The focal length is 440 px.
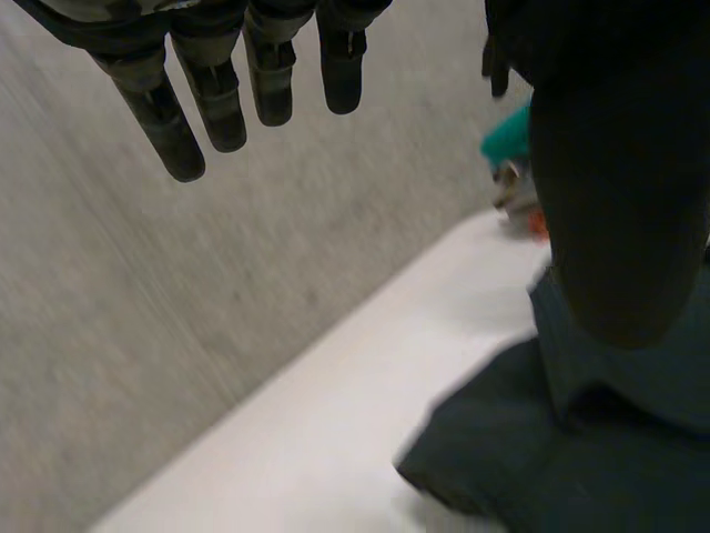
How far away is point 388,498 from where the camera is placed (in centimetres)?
33.5

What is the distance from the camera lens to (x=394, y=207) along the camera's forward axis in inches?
35.96

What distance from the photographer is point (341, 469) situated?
401 millimetres

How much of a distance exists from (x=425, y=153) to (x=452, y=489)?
2.679 ft

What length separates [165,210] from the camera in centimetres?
66.9

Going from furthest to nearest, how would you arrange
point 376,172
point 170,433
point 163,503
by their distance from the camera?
point 376,172, point 170,433, point 163,503

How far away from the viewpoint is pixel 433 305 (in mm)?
640

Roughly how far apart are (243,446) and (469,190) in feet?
2.514

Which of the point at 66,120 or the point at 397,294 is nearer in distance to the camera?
the point at 66,120

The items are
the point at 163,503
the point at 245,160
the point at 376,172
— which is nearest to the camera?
the point at 163,503

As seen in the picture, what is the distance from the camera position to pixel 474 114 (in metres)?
1.085

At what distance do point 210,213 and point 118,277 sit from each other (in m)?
0.168

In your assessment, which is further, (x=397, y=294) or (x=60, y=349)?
(x=397, y=294)

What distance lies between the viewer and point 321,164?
32.59 inches

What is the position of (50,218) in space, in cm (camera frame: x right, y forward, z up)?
(-41.5, 58.6, 7.1)

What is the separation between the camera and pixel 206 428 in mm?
668

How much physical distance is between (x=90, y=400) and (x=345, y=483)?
16.19 inches

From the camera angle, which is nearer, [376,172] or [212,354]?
[212,354]

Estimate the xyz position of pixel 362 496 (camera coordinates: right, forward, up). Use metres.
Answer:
(0.005, 0.353, -0.185)

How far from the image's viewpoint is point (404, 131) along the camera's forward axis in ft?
3.124

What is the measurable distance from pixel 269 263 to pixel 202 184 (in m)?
0.168

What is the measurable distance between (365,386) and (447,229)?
22.06 inches

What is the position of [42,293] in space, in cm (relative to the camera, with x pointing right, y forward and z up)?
(-41.6, 57.3, -3.1)
